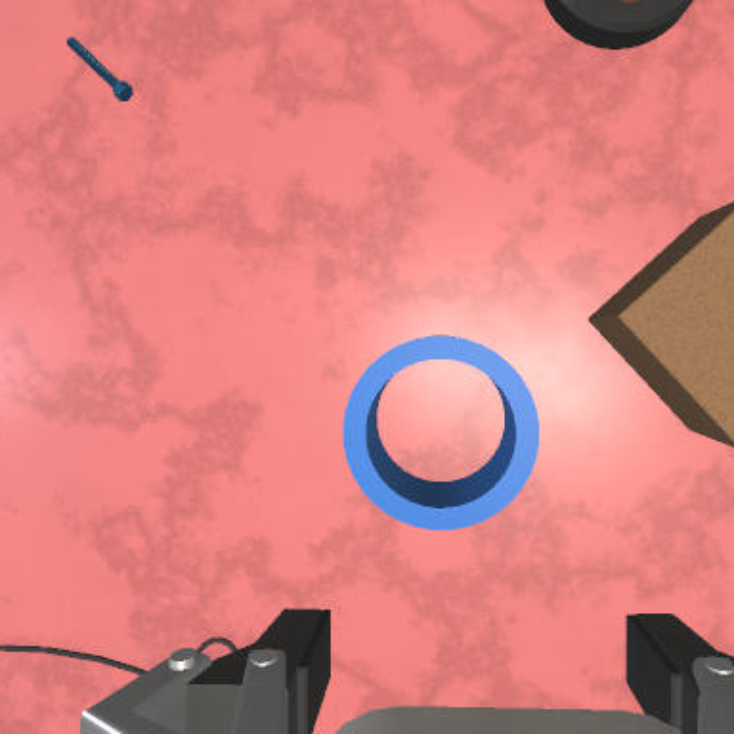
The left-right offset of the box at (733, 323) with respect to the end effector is 5.2 inches to the right.
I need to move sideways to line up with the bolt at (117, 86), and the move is 7.5 inches to the left.
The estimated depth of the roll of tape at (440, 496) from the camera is 11.4 inches.
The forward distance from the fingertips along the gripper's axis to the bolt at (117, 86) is 7.1 inches.
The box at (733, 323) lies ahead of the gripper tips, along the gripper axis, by 5.3 inches.
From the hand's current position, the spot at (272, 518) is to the left.
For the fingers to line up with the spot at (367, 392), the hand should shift 1.7 inches to the left.
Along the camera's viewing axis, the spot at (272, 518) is 12.7 inches out.
